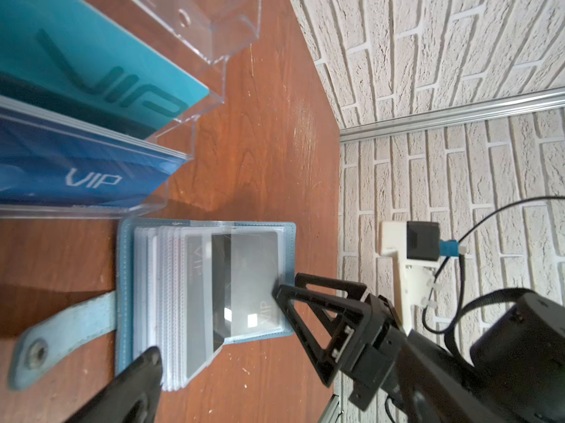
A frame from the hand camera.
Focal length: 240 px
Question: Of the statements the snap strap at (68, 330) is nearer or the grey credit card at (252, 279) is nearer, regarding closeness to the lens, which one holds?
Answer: The snap strap is nearer

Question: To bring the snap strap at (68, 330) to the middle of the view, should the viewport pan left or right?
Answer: Left

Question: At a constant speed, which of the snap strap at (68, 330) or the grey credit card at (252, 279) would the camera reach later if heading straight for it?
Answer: The grey credit card

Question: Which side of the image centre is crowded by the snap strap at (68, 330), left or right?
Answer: Left

